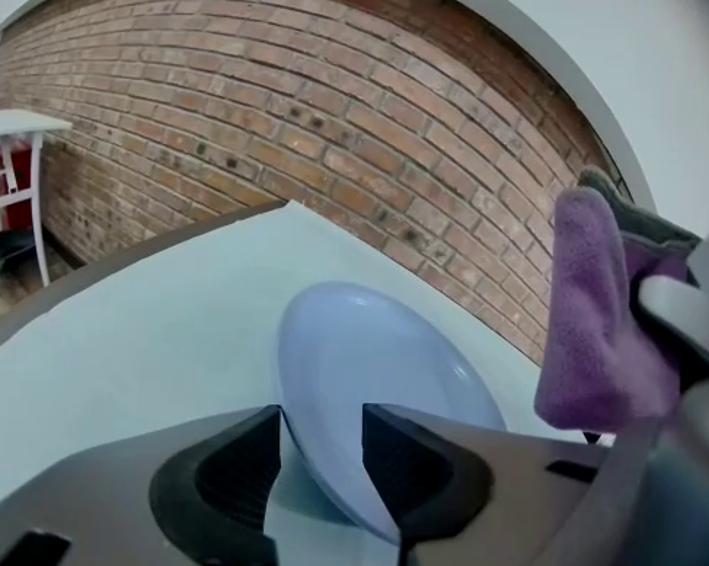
Q: Which is the far one, point (133, 319) or the brick wall at (294, 117)?
A: the brick wall at (294, 117) B: point (133, 319)
A: A
Q: Which is the far one, point (219, 296) or point (326, 239)?
A: point (219, 296) B: point (326, 239)
A: B
Q: Which is the far one, point (489, 274) or point (214, 115)?
A: point (214, 115) B: point (489, 274)
A: B
Q: Which is the far one, point (371, 182) or point (216, 239)?
A: point (216, 239) B: point (371, 182)
A: B
Q: Measure how far the brick wall at (294, 117) and point (214, 115) are from each other.
A: 0.10 m B: 0.22 m
A: B
Q: What's the as-the-crow-flies distance from point (326, 239) to point (371, 182)?
A: 0.12 m B: 0.19 m
A: B
Q: Distance from point (216, 239) to point (133, 319)?
A: 0.64 m B: 0.15 m C: 0.31 m
A: B
